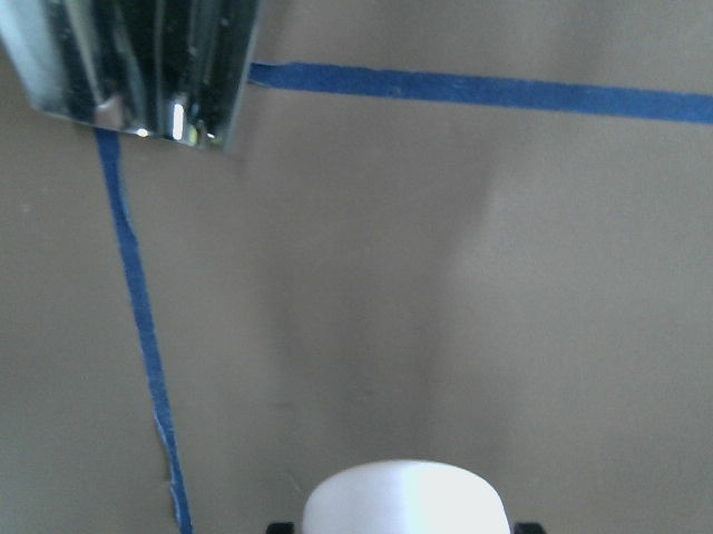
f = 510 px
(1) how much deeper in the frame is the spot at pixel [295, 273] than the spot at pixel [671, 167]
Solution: 0.041 m
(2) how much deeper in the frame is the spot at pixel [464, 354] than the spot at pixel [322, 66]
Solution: 0.063 m
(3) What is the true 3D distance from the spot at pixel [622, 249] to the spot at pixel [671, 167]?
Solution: 0.037 m
